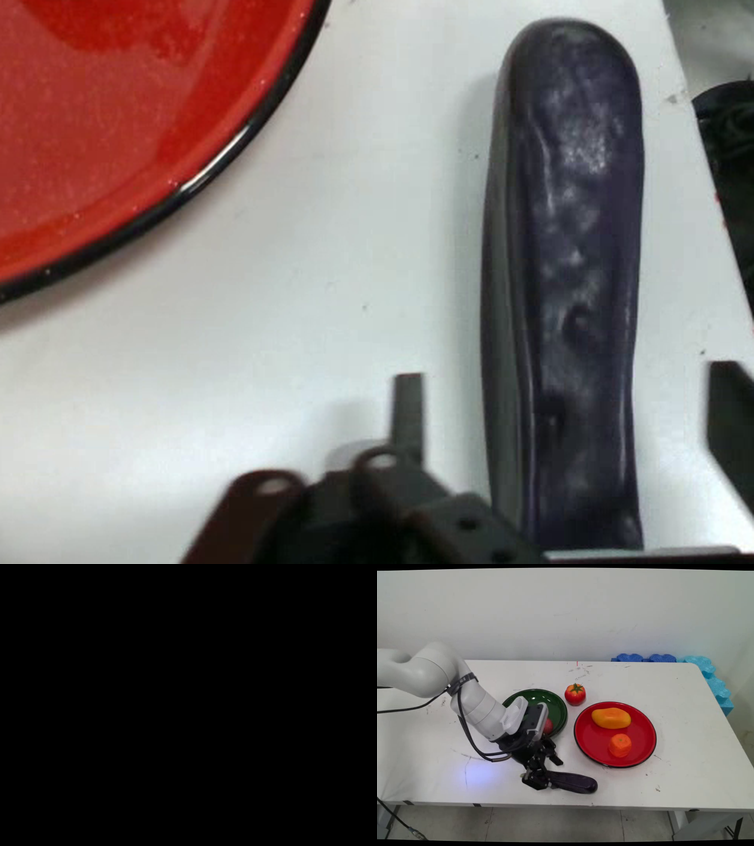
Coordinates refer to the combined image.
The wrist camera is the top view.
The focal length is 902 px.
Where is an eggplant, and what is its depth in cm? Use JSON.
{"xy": [569, 323], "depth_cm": 21.0}
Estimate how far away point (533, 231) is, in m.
0.22
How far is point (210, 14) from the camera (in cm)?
26.6
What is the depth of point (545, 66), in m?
0.23
